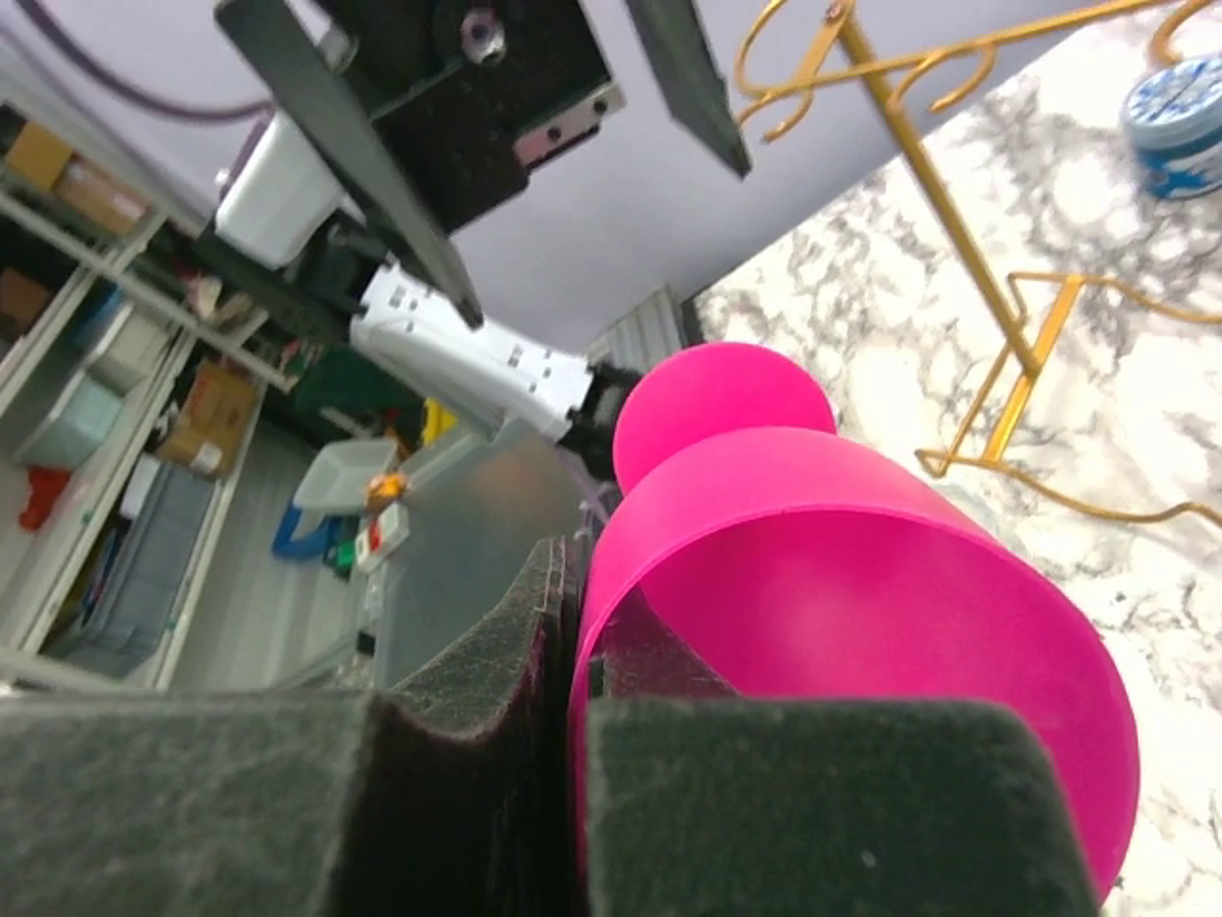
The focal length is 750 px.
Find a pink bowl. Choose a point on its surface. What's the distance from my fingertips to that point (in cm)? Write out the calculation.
Where the fingertips would meet: at (587, 562), depth: about 14.9 cm
Pink bowl: at (791, 553), depth: about 16.0 cm
Ahead = object depth - fingertip depth = 16.0 - 14.9 = 1.1 cm
Right of the fingertips: about 4.3 cm
Down from the fingertips: about 0.0 cm
Straight-line distance = sqrt(ahead^2 + right^2 + down^2) = sqrt(1.1^2 + 4.3^2 + 0.0^2) = 4.4 cm
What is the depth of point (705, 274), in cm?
91.5
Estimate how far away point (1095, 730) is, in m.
0.105
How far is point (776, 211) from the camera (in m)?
0.858
